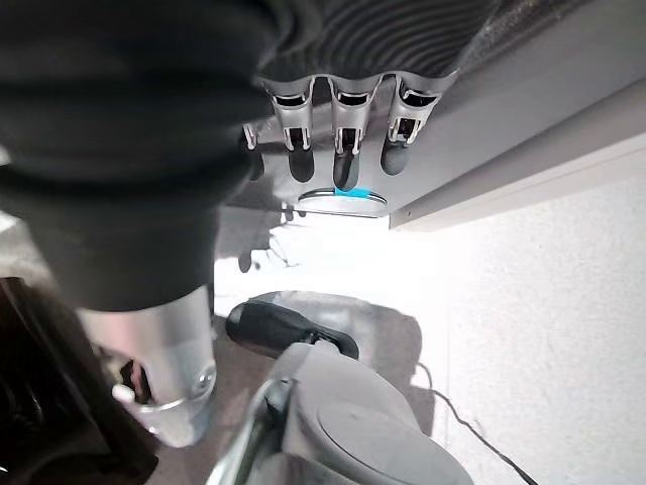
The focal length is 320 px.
> Can you see whether pixel (44, 118) or pixel (390, 392) is farther from the camera?
pixel (390, 392)
> Between pixel (352, 17) and pixel (589, 173), what's closest to the camera?
pixel (352, 17)
> Which sits closer to the camera, pixel (440, 377) or pixel (81, 402), in this frame?
pixel (81, 402)
> Give the 3D distance separating pixel (589, 173) and pixel (352, 17). In centimetres, please. Just the number.
22.1
